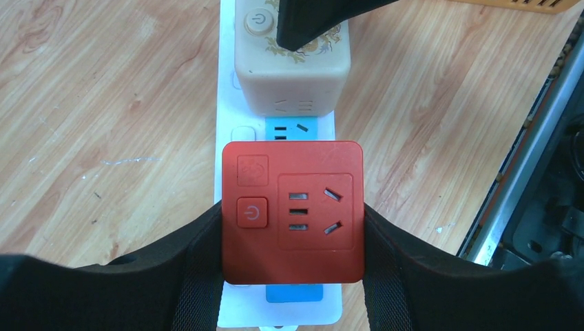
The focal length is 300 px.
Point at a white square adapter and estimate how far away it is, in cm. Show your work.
Pixel: (290, 81)
Edges: (235, 58), (350, 58)
Span in the image = 350 − 235 = 115 px
Actual span ≈ 5.4 cm
Distance = focal length × actual span / span in the image = 300 × 5.4 / 115 = 14.1 cm
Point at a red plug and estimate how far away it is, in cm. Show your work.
Pixel: (293, 205)
Edges: (292, 141), (293, 283)
Span in the image = √((293 − 292)² + (283 − 141)²) = 142 px
Actual span ≈ 5.7 cm
Distance = focal length × actual span / span in the image = 300 × 5.7 / 142 = 12.0 cm
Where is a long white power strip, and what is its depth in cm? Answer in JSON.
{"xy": [246, 312], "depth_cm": 17.1}
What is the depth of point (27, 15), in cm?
23.5
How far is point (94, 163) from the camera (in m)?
0.216
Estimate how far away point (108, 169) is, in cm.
21.6
